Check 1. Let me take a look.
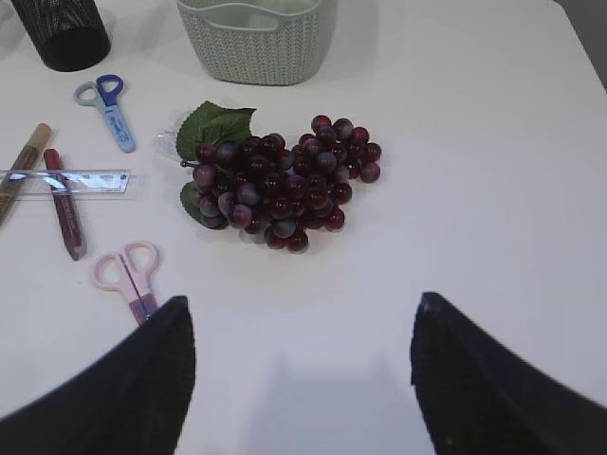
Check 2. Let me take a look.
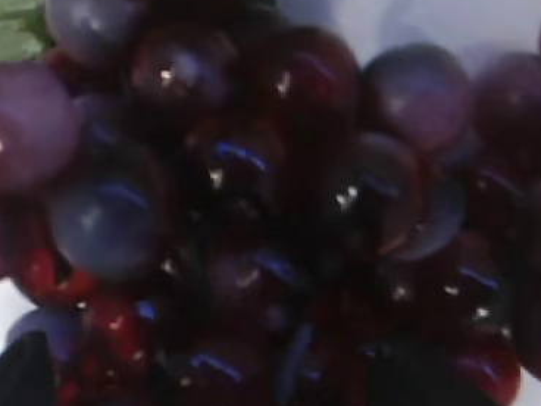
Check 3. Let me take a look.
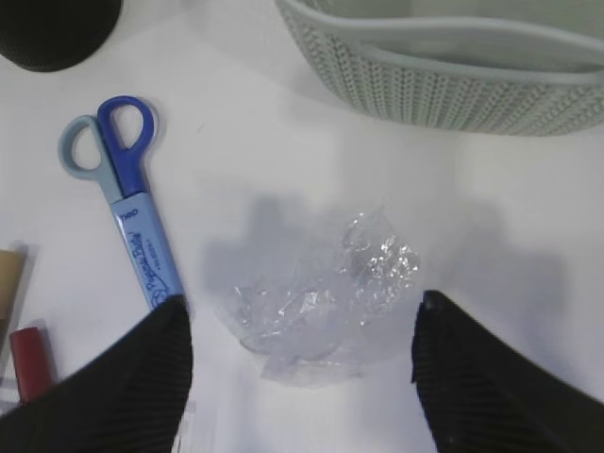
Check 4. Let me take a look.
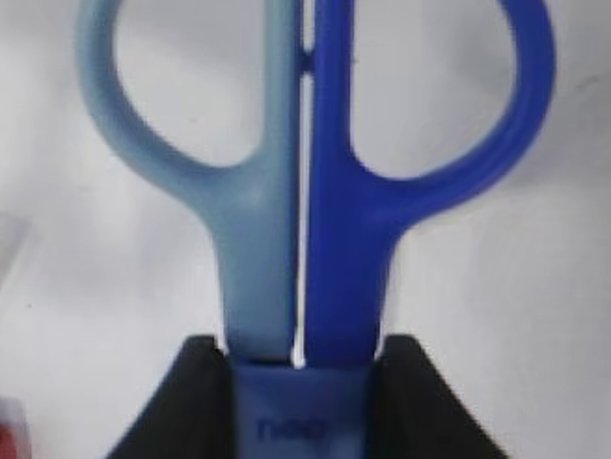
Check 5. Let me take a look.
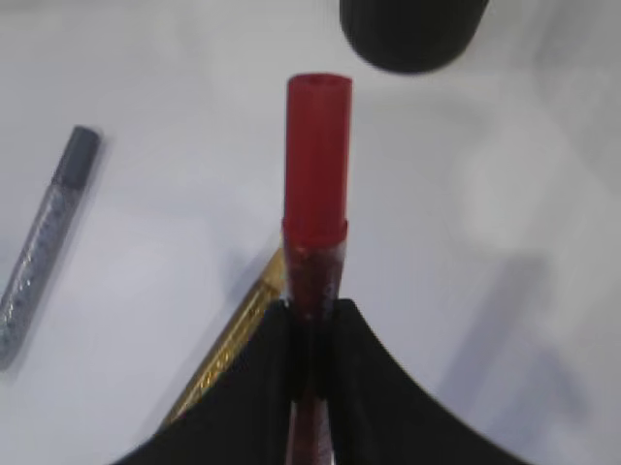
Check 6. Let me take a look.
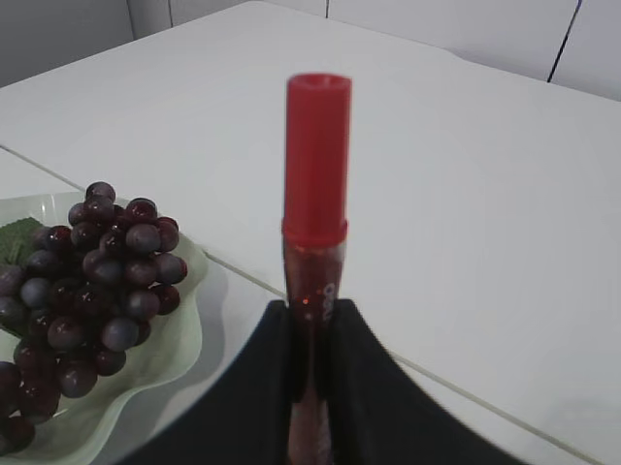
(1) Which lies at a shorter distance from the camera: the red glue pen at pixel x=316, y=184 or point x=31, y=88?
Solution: the red glue pen at pixel x=316, y=184
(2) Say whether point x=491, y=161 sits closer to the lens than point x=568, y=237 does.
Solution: no
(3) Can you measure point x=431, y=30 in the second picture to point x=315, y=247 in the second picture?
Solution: 0.070 m
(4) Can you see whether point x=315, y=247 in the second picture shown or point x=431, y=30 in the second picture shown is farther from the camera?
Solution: point x=431, y=30 in the second picture shown
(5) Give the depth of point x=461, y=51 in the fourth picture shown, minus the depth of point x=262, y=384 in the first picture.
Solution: -0.177 m
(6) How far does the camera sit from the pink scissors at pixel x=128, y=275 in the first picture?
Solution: 0.371 m
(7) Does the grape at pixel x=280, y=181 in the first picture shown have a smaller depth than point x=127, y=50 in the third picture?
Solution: no
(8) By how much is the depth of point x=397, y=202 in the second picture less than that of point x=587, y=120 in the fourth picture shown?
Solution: 0.040 m
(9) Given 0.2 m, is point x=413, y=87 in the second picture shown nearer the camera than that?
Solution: yes
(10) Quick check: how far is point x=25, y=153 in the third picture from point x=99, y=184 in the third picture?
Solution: 0.052 m
